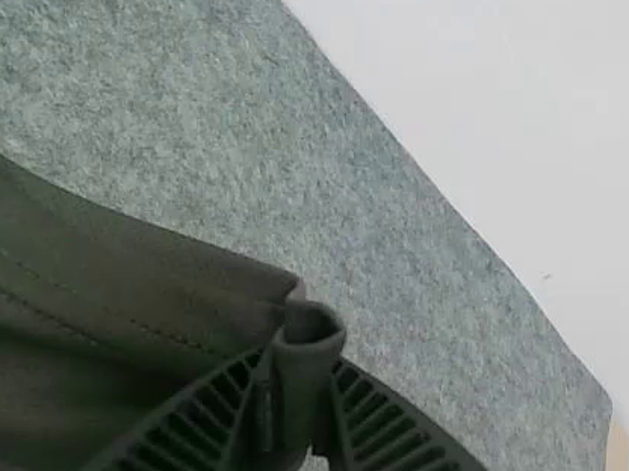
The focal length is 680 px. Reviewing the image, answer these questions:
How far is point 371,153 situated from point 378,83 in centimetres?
4.0

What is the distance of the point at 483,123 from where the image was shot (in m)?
0.391

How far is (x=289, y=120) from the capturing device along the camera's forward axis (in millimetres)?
363

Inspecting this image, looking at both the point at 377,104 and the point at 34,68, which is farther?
the point at 377,104

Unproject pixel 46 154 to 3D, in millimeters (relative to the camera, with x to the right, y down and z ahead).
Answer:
(-103, -31, 265)

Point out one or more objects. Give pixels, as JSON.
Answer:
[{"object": "olive shirt", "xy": [27, 310]}]

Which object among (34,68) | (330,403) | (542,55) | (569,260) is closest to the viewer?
(330,403)

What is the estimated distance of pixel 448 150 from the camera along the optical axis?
416mm

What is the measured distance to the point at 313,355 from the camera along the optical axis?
122 millimetres

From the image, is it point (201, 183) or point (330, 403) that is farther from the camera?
point (201, 183)

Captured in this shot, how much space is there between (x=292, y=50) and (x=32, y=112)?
0.518ft

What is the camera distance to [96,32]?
0.294 metres

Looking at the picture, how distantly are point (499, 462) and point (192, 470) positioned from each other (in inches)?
13.88

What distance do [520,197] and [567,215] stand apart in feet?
0.099

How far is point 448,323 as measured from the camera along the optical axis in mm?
413

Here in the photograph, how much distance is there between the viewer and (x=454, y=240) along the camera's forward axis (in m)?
0.438

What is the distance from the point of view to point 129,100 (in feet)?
0.975

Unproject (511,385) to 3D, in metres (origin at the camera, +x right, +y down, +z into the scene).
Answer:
(0.127, 0.097, 0.442)
